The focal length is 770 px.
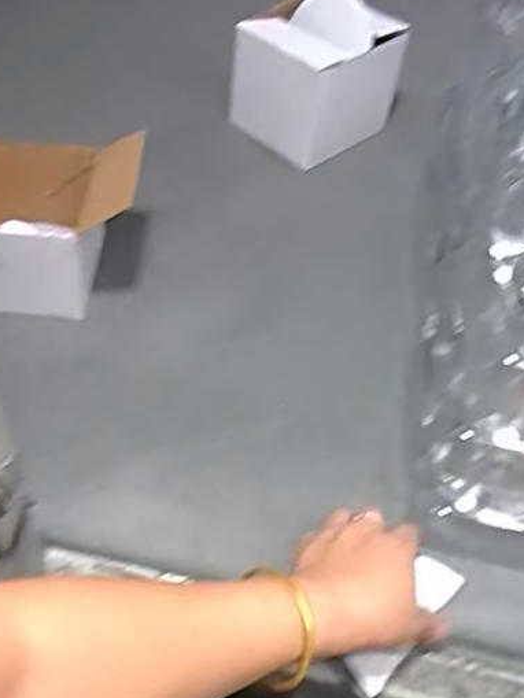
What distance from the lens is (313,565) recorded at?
19.01 inches

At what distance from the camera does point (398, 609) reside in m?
0.472

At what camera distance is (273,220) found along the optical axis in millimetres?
818

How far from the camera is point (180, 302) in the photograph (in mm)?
738

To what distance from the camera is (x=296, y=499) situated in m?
0.604

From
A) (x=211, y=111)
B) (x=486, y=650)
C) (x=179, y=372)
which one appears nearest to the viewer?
(x=486, y=650)

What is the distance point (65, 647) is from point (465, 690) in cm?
30.4

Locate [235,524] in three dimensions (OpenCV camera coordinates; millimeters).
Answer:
(-23, 134, 587)

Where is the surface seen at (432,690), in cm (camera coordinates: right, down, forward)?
(10.6, 22.1, 52.0)

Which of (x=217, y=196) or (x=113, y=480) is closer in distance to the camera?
(x=113, y=480)

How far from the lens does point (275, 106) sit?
85.8 cm

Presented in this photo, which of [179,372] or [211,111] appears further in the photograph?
[211,111]

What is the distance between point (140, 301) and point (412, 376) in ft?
0.844

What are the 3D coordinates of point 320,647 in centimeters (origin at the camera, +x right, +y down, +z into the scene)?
(3.0, 17.0, 44.5)

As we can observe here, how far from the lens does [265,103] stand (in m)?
0.861

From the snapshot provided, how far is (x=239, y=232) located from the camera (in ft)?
2.643

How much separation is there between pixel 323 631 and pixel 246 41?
63.3 cm

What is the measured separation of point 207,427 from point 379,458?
139mm

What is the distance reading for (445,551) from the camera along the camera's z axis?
23.42 inches

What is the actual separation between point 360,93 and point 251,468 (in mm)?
455

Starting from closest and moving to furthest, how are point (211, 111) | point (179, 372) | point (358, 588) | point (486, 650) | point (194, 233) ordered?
point (358, 588) < point (486, 650) < point (179, 372) < point (194, 233) < point (211, 111)

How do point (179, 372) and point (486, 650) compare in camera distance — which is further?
point (179, 372)

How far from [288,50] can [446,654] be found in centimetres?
59.5
